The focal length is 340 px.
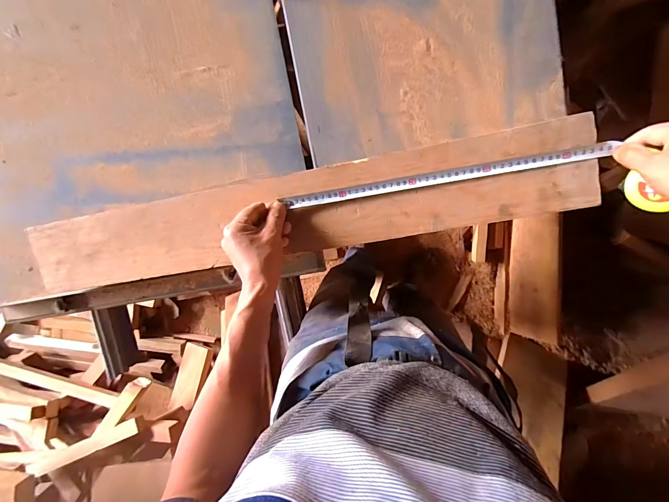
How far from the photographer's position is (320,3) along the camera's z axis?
544 mm

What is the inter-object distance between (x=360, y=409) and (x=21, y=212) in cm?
75.7

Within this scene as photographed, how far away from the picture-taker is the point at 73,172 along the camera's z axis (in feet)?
2.141

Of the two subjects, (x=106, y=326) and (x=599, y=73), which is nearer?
(x=106, y=326)

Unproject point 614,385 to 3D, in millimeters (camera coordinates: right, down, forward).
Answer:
(823, 396, 999)

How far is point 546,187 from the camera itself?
1.495 ft

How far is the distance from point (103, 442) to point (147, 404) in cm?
19.0

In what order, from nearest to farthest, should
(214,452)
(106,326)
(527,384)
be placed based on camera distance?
(214,452)
(106,326)
(527,384)

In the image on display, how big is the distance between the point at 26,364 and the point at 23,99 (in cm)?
129.1

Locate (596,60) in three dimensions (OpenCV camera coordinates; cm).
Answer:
(63.1, -46.0, 81.8)

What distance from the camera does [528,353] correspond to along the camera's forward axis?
43.98 inches

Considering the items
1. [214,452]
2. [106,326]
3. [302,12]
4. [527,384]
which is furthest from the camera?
[527,384]

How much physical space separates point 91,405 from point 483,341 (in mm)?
1510

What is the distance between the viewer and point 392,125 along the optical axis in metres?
0.558

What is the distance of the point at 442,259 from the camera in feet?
4.094

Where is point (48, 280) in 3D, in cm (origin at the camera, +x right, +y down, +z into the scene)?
(-49.7, 5.1, 58.9)

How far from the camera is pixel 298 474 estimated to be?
9.56 inches

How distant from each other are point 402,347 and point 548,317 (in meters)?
0.886

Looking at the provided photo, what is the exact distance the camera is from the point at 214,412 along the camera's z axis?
37.7cm

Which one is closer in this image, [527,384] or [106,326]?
[106,326]

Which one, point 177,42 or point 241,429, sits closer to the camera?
point 241,429

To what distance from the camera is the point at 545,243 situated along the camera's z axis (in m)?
1.060

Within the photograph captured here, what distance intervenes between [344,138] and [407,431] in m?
0.447
